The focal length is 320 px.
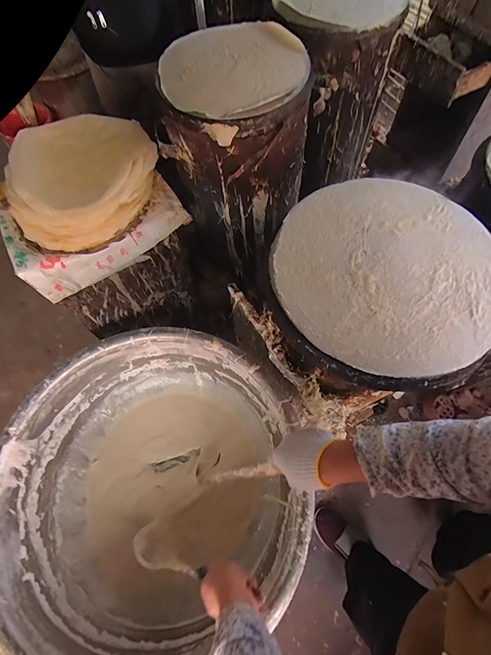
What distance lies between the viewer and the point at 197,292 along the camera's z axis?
129.5 cm

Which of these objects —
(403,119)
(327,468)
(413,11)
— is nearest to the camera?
(327,468)

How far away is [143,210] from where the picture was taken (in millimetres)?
889

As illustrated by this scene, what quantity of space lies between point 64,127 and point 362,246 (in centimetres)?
84.6

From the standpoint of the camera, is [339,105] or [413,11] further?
[413,11]

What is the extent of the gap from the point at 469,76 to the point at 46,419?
4.796 feet

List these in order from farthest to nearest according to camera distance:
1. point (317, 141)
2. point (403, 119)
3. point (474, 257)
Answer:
point (403, 119)
point (317, 141)
point (474, 257)

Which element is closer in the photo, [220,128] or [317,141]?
[220,128]

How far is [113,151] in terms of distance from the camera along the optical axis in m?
0.81

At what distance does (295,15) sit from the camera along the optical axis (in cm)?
84.1

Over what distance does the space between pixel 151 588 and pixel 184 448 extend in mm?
276

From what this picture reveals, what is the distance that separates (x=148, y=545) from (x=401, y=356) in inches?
23.60

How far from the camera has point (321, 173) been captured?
117.4 cm

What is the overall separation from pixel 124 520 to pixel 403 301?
0.70 m

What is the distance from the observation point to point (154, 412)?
0.78m

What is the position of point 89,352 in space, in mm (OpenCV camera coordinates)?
(-325, 51, 669)

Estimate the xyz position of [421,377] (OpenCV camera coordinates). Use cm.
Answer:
(24.9, 7.1, 45.6)

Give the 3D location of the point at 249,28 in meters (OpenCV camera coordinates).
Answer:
(0.009, -0.742, 0.797)

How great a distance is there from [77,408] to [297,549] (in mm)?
542

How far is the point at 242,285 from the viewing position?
1300mm

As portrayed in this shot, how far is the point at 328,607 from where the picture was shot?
1028 mm

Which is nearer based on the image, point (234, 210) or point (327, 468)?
point (327, 468)

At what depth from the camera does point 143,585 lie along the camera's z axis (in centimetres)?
66.5
